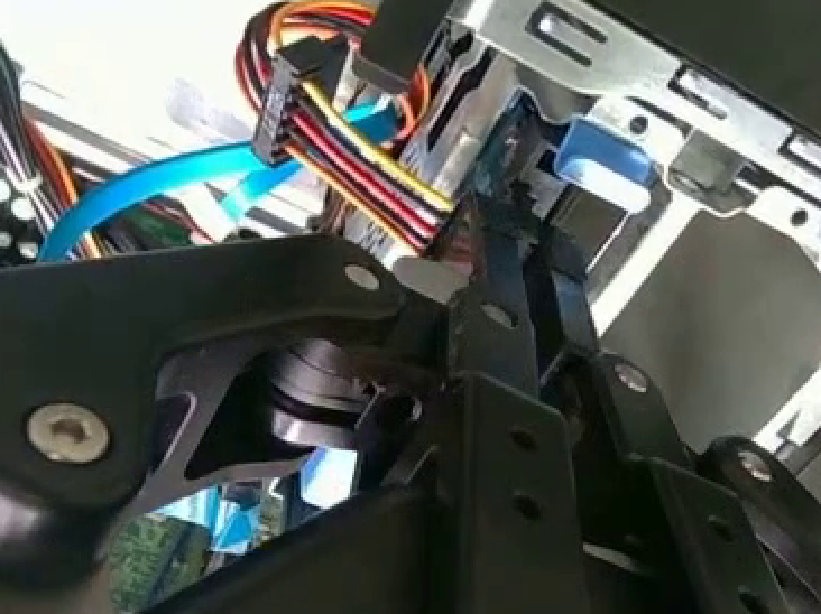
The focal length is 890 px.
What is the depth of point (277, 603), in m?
0.069
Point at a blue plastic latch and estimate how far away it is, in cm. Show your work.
Position in the image: (597, 160)
Opposite edges: (563, 144), (651, 188)
Size in the image = √((651 - 563)² + (188 - 144)²) = 98 px
True size ≈ 1.6 cm
Depth = focal length × true size / size in the image = 890 × 1.6 / 98 = 14.5 cm
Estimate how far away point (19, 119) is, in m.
0.230
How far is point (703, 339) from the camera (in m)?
0.243
